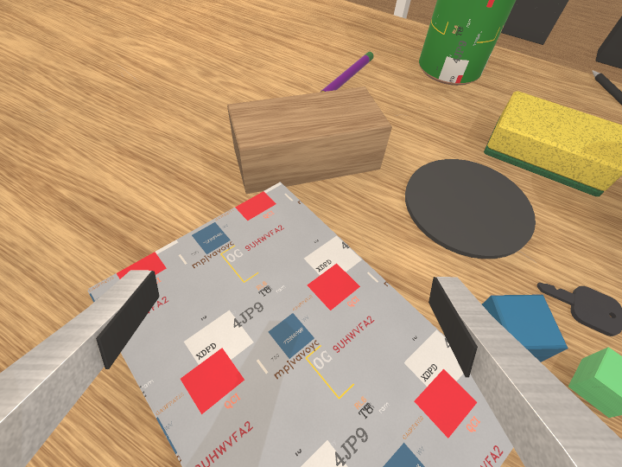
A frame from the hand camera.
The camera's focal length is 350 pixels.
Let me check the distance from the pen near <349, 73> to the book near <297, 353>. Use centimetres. 28.5
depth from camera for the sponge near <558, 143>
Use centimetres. 26.3
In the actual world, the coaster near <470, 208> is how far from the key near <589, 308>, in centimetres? 9.3
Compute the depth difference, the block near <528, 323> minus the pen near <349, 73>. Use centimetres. -17.0
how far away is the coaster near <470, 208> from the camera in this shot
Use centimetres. 25.5
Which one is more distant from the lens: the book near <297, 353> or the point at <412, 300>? point at <412, 300>
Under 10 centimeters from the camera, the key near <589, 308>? no
